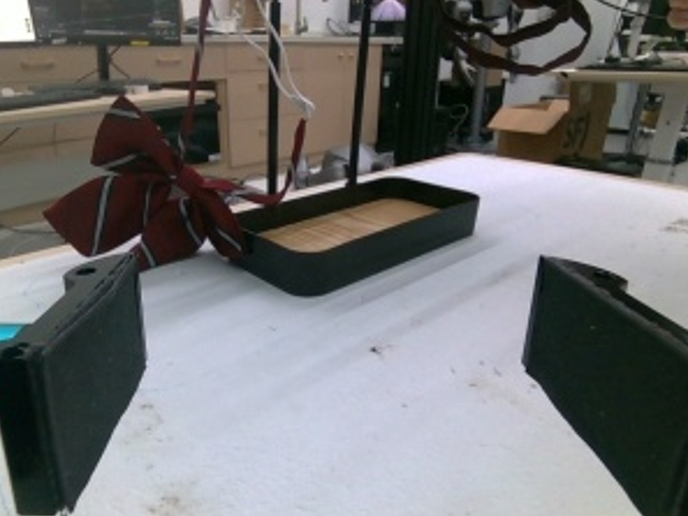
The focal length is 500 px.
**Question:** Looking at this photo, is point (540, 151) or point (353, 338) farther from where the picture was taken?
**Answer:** Point (540, 151)

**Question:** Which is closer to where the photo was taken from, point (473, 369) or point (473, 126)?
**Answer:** Point (473, 369)

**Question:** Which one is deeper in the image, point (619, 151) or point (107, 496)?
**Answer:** Point (619, 151)

